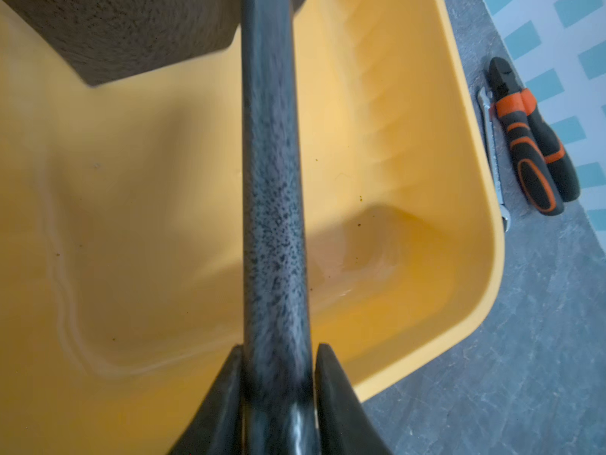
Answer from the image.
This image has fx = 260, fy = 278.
Input: The wrench @ [482, 97] is fixed in place; which horizontal direction should the speckled black shaft @ [277, 343] be shifted to reach it?
Output: right
Input: Based on this camera view, which vertical direction (down or up) decreases the gripper's distance from the wrench @ [482, 97]?
Output: up
Input: Which way does the wrench @ [482, 97] need to move relative to the camera to reach the speckled black shaft @ [277, 343], farther or closer?
Output: closer
Input: Should the gripper be moved down or up in the picture so that it moves away from the speckled black shaft @ [277, 343]?
Output: down
